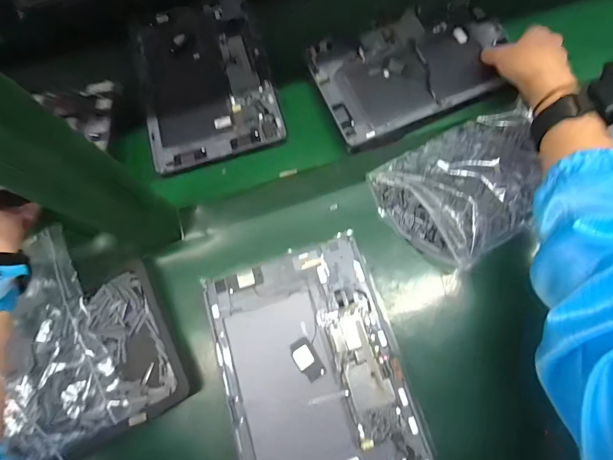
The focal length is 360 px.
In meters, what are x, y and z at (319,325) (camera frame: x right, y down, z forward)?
(0.014, 0.096, 0.361)

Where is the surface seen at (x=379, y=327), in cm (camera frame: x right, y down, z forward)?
(7.4, 9.7, 35.6)

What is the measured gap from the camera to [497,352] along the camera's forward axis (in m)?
0.388

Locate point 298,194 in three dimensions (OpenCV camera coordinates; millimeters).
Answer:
(-9, -44, 432)

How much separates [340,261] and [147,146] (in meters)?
0.285

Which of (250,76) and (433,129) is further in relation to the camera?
(250,76)

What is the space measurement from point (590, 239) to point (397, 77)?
0.294 m

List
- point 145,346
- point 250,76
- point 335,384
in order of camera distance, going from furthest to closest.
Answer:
point 250,76 → point 145,346 → point 335,384

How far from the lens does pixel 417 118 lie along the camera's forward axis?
420mm

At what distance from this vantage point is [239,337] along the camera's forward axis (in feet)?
1.201

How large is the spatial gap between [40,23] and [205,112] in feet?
0.859

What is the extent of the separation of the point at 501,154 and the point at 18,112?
429 mm

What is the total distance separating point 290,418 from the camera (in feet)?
1.128

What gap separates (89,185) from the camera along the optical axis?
0.891ft

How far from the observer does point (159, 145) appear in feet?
1.496

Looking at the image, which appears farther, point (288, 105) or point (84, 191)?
point (288, 105)

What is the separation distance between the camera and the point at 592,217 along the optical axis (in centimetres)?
24.9

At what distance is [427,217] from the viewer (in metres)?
0.393

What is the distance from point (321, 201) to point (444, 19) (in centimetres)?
30.3

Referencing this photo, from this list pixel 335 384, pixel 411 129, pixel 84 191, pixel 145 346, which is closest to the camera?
pixel 84 191

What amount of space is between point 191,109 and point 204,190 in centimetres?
11.9

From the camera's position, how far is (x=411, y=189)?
402mm

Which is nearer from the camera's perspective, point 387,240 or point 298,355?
point 298,355
